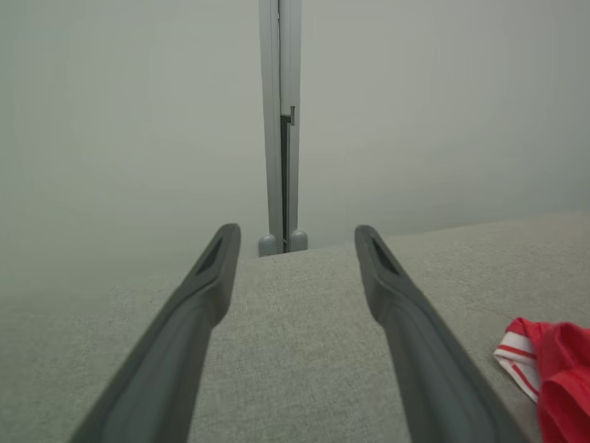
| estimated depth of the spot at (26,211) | 52.7 cm |
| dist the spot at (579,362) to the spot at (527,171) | 74.9 cm |
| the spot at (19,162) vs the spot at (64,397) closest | the spot at (64,397) |
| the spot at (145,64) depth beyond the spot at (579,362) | 29.1 cm |
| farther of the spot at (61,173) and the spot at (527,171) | the spot at (527,171) |
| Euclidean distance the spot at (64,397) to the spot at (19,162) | 46.3 cm |
